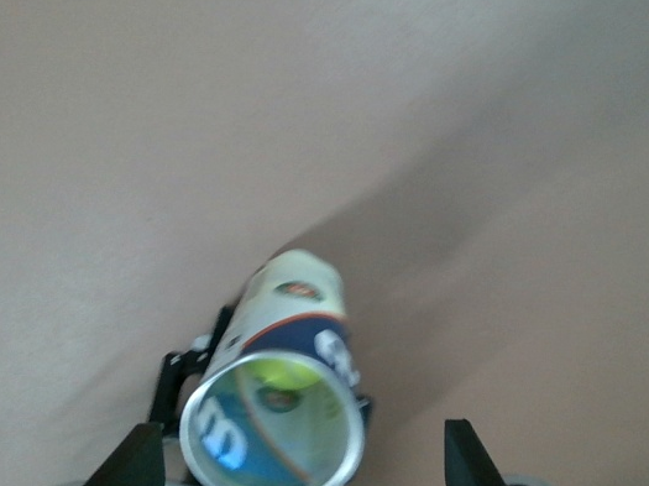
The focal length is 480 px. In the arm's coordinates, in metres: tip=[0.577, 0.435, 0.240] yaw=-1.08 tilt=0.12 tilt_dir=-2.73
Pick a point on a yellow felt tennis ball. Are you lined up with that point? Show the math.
Yellow felt tennis ball: at (268, 371)
Where the gripper would land: (310, 375)
Gap right in the image ≈ -0.024 m
Gap up in the image ≈ -0.019 m
Image right, in the arm's axes = (cos(yaw), sin(yaw)) = (cos(-1.08), sin(-1.08)) = (0.471, -0.882)
Image up, in the arm's axes = (-sin(yaw), cos(yaw)) = (0.882, 0.471)
Move = gap right × image right + gap up × image up = -0.024 × (0.471, -0.882) + (-0.019) × (0.882, 0.471) = (-0.028, 0.012) m
Goal = tip + move = (0.577, 0.435) + (-0.028, 0.012) = (0.549, 0.447) m
Length of the move = √((-0.028)² + 0.012²) = 0.030 m
Lined up (within 0.02 m)? 0.030 ≥ 0.02, so no
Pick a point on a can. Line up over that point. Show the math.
Can: at (272, 426)
Where the gripper would land: (310, 375)
Gap right in the image ≈ -0.022 m
Gap up in the image ≈ -0.043 m
Image right, in the arm's axes = (cos(yaw), sin(yaw)) = (cos(-1.08), sin(-1.08)) = (0.471, -0.882)
Image up, in the arm's axes = (-sin(yaw), cos(yaw)) = (0.882, 0.471)
Move = gap right × image right + gap up × image up = -0.022 × (0.471, -0.882) + (-0.043) × (0.882, 0.471) = (-0.048, -0.001) m
Goal = tip + move = (0.577, 0.435) + (-0.048, -0.001) = (0.529, 0.434) m
Length of the move = √((-0.048)² + (-0.001)²) = 0.048 m
Already lined up (within 0.02 m)? 0.048 ≥ 0.02, so no
